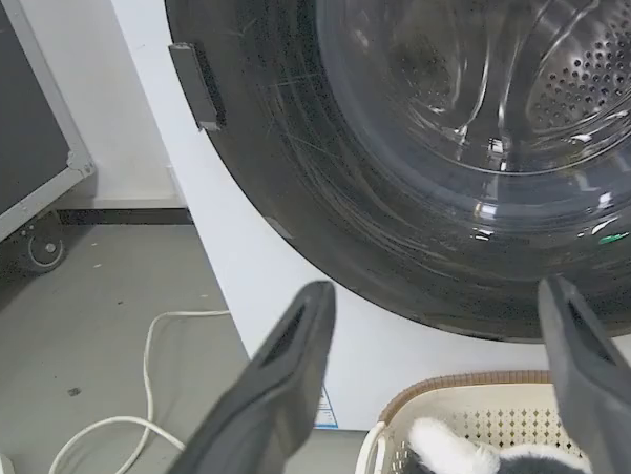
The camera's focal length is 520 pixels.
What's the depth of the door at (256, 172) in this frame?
About 16.5 inches from the camera.
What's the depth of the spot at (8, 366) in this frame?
About 38.7 inches from the camera.
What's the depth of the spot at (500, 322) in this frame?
About 15.9 inches from the camera.
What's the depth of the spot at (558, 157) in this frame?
About 15.8 inches from the camera.
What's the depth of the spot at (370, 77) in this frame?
About 16.2 inches from the camera.
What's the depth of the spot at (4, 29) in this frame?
About 42.5 inches from the camera.
